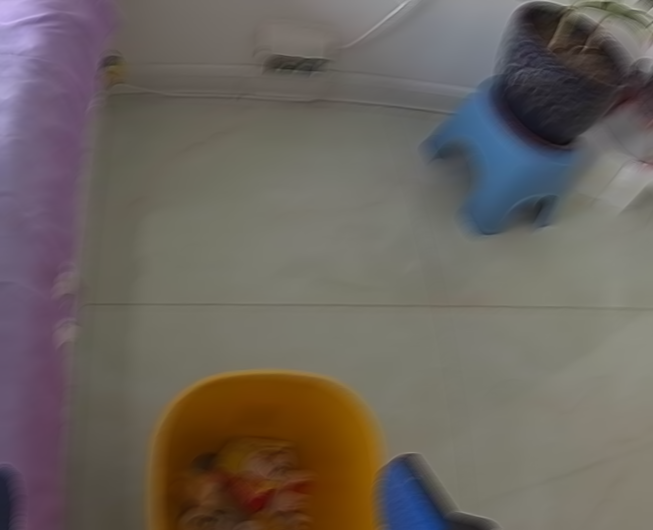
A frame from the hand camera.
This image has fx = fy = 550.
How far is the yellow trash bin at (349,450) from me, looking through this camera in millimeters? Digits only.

540

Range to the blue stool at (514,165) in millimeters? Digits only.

1013

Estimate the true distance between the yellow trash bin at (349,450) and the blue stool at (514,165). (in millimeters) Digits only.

698

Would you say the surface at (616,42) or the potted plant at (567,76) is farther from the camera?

surface at (616,42)

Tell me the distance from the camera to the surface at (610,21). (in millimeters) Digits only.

1027

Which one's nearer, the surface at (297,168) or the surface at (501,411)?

surface at (501,411)

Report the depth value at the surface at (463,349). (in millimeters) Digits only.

998

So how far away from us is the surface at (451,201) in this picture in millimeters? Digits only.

1176

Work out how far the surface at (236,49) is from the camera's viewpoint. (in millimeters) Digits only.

1090

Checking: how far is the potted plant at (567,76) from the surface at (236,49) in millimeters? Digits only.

662

